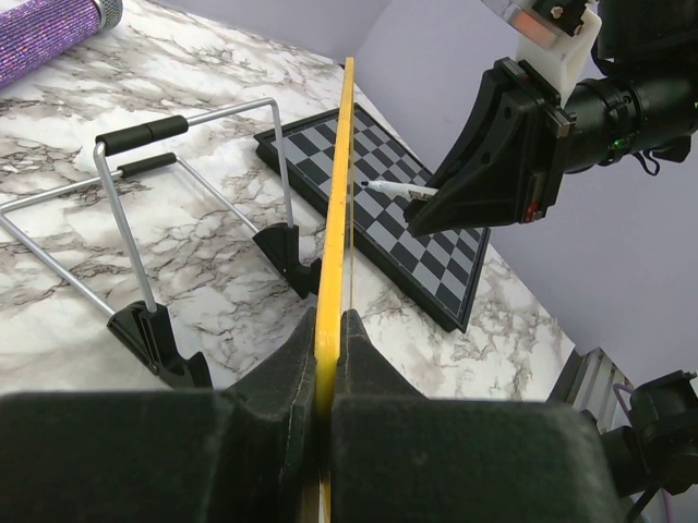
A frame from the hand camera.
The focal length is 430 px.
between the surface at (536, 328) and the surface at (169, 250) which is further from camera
The surface at (536, 328)
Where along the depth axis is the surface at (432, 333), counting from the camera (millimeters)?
Around 472 mm
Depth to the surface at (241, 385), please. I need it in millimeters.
Around 85 mm
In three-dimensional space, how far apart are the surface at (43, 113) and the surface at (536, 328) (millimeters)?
Around 649 mm
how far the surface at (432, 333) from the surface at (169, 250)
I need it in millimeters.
Around 285 mm
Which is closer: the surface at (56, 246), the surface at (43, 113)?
The surface at (56, 246)
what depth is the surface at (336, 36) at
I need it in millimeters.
Around 830 mm
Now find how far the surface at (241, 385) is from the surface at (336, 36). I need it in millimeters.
Around 883 mm
